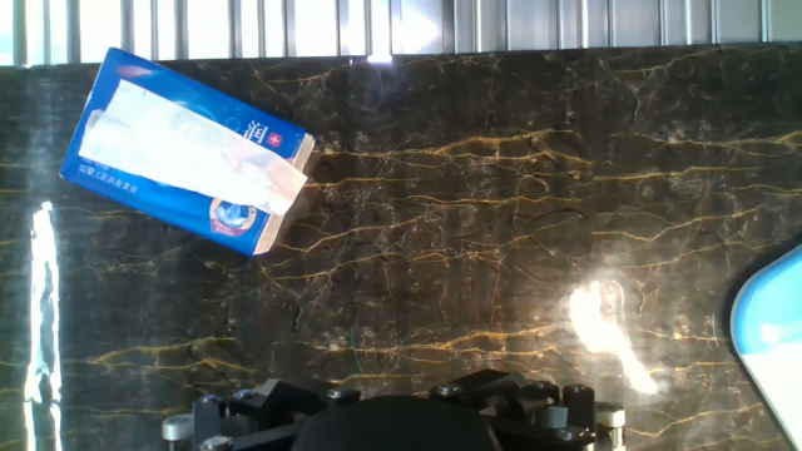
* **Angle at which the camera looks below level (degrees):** 89
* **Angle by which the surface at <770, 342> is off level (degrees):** 16
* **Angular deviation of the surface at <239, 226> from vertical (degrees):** 88
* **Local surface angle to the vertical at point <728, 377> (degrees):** 90
